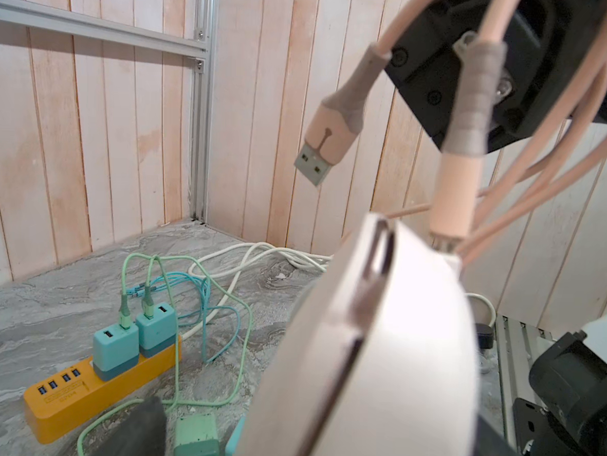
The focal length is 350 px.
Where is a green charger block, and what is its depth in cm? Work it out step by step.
Location: (195, 431)
Opposite edges: (174, 447), (219, 447)
Apparent size = 219 − 174 = 45 px
True size ≈ 4.0 cm
Depth = focal length × true size ÷ apparent size = 350 × 4.0 ÷ 45 = 31.1 cm
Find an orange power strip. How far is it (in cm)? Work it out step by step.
Location: (72, 394)
Opposite edges: (85, 358), (112, 404)
Apparent size = √((112 − 85)² + (404 − 358)²) = 53 px
True size ≈ 5.6 cm
Depth = focal length × true size ÷ apparent size = 350 × 5.6 ÷ 53 = 37.0 cm
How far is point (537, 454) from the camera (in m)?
0.359
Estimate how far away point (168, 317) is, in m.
0.402
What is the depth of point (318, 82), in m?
0.700
